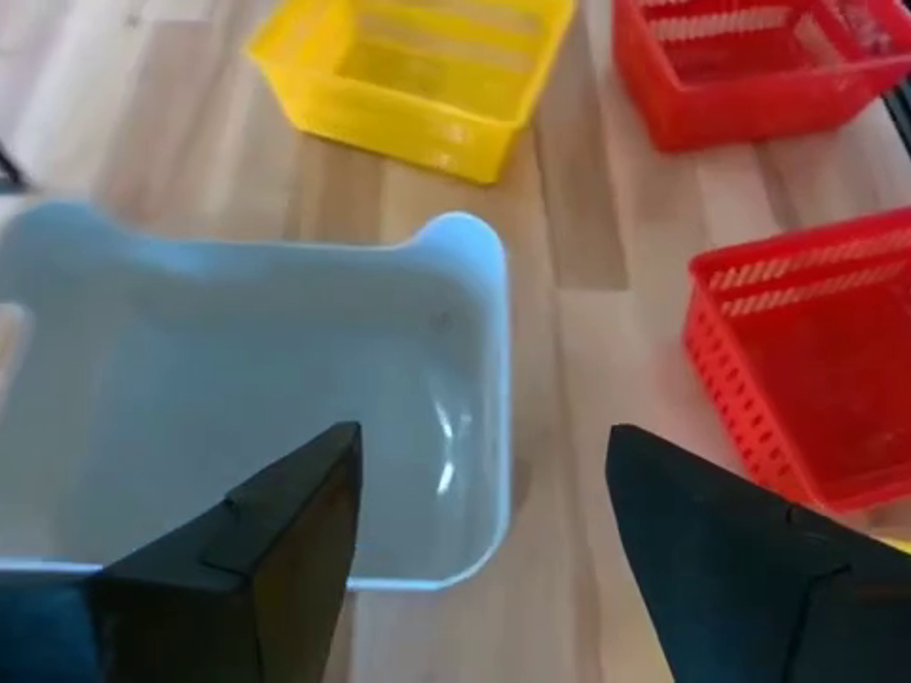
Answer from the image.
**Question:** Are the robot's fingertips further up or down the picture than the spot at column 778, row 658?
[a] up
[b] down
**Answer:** [a] up

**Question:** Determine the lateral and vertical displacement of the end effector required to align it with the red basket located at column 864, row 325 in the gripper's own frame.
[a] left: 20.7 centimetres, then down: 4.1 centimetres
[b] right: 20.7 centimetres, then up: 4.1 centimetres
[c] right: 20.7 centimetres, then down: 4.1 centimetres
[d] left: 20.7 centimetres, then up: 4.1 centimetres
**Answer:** [c] right: 20.7 centimetres, then down: 4.1 centimetres

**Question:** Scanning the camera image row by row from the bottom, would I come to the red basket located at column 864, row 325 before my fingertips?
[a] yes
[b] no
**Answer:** [b] no

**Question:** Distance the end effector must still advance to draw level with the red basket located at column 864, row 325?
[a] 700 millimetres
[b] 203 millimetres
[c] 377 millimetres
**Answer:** [b] 203 millimetres

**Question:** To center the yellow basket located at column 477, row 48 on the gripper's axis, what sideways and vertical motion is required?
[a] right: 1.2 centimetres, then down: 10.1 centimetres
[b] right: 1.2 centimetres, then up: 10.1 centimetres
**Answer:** [b] right: 1.2 centimetres, then up: 10.1 centimetres

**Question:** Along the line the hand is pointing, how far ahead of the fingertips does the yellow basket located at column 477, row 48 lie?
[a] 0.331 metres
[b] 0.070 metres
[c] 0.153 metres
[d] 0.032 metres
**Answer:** [a] 0.331 metres

